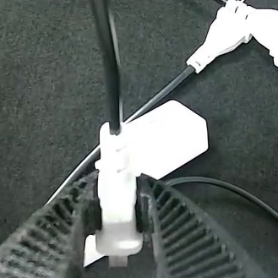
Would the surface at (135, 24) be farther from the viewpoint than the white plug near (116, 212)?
yes
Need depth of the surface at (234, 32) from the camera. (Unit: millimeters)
~210 mm
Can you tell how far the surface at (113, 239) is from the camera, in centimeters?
~13.0 cm
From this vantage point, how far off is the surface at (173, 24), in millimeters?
~233 mm
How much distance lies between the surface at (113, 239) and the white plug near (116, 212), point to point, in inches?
~0.4 in
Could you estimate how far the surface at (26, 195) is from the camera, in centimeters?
~21.3 cm
